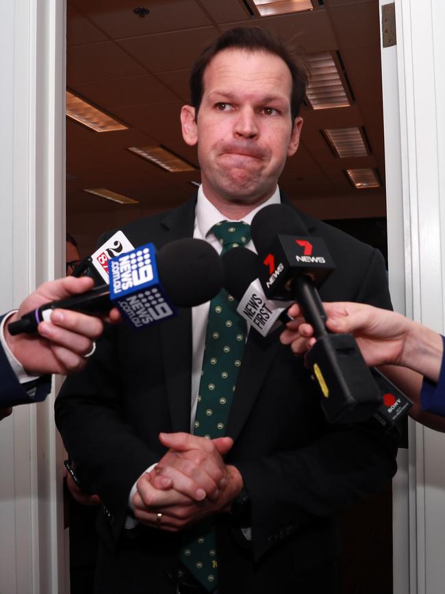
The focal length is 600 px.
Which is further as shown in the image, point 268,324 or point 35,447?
point 35,447

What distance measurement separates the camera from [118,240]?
1241 mm

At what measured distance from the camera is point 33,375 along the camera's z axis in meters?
1.16

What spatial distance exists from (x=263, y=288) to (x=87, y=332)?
30 centimetres

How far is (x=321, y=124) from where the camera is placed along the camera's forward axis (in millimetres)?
6562

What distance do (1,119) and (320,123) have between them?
5267 mm

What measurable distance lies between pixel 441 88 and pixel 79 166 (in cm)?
730

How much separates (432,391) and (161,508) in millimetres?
570

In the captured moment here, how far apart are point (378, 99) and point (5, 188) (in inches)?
192

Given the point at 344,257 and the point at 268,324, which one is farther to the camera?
the point at 344,257

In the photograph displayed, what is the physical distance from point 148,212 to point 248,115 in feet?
34.9

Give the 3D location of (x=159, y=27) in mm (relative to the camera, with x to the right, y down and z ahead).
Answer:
(-446, -1901, 4219)

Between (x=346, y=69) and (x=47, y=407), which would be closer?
(x=47, y=407)

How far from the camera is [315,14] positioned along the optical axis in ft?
13.4

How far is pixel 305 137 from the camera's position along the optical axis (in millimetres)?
7059

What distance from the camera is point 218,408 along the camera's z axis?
1320mm

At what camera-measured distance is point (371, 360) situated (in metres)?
1.13

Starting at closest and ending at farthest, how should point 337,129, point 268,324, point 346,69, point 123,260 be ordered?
1. point 123,260
2. point 268,324
3. point 346,69
4. point 337,129

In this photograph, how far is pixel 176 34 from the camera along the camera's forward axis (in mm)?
4340

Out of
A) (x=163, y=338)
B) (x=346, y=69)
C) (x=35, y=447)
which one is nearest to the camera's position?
(x=163, y=338)

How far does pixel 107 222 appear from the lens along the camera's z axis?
12055 millimetres

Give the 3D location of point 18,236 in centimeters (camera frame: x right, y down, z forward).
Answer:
(-58, -17, 170)

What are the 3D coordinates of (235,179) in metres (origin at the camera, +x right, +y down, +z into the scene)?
(0.03, -0.28, 1.42)
